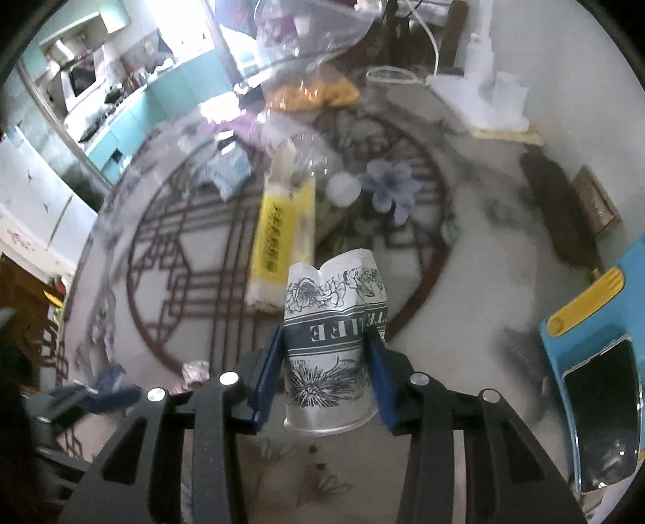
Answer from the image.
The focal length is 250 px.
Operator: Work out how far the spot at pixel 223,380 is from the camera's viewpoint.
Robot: 7.4 cm.
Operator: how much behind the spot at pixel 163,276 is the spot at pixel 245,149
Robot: 7.9 cm.
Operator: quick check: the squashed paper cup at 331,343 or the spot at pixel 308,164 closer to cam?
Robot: The squashed paper cup at 331,343.
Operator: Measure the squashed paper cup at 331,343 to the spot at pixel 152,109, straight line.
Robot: 301.5 cm.
